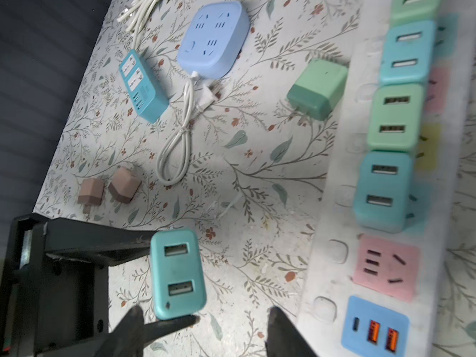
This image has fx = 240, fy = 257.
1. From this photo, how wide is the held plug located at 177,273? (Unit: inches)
1.0 inches
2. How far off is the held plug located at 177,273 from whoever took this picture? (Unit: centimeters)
12.2 centimeters
